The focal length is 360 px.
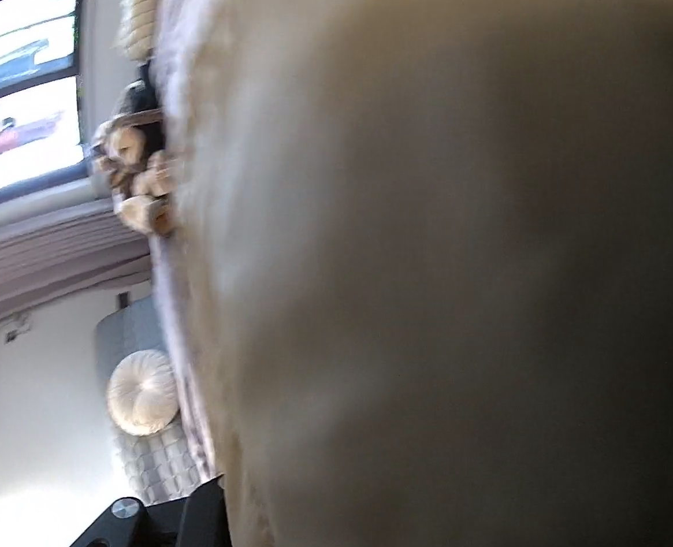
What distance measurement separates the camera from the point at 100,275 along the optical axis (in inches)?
76.12

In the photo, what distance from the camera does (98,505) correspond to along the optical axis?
1097mm

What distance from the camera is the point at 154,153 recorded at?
0.850 meters

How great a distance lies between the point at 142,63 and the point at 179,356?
0.973 meters

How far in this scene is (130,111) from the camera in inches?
31.99

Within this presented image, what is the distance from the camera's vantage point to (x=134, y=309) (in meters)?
1.675

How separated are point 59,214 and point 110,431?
4.046ft

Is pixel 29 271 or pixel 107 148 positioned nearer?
pixel 107 148

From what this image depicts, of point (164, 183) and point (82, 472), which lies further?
point (82, 472)

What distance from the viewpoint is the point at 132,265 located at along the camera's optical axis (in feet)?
6.744

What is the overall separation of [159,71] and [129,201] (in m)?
0.399

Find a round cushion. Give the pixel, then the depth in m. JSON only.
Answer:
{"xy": [141, 392], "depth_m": 1.234}

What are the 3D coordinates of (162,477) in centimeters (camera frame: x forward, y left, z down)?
(111.1, 69.3, 78.5)

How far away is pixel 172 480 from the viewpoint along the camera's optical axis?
3.629ft

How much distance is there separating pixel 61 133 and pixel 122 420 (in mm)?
1619

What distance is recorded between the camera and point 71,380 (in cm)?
148.4

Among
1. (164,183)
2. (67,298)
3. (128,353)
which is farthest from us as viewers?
(67,298)

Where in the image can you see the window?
(0, 85)

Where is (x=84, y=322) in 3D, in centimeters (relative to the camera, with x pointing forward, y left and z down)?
(176.3, 153.5, 24.4)
